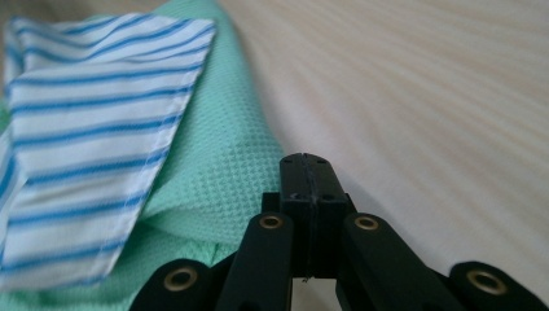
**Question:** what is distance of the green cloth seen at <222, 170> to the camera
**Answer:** Its depth is about 0.089 meters.

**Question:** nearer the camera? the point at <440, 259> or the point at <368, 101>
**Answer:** That's the point at <440, 259>.

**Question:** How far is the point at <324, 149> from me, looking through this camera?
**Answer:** The depth is 0.131 meters.

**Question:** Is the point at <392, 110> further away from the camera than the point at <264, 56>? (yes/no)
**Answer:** no

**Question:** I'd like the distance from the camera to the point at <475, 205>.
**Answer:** Maybe 0.112 meters.

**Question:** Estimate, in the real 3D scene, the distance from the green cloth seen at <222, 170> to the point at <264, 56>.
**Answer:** It comes to 0.095 meters.

